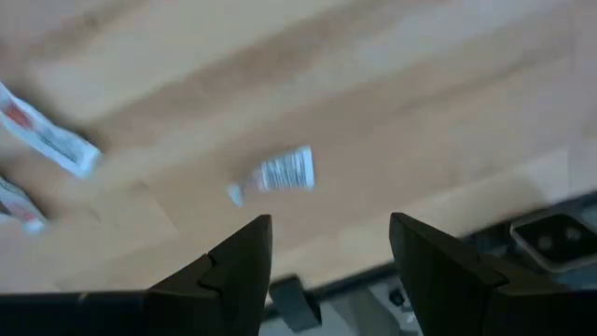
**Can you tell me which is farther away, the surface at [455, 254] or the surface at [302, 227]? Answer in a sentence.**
The surface at [302, 227] is further away.

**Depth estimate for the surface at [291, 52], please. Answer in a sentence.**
The depth is 171 mm.

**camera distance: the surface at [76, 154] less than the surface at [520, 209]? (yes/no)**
yes

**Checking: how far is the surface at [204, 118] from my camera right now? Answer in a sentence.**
The surface at [204, 118] sits about 184 mm away.

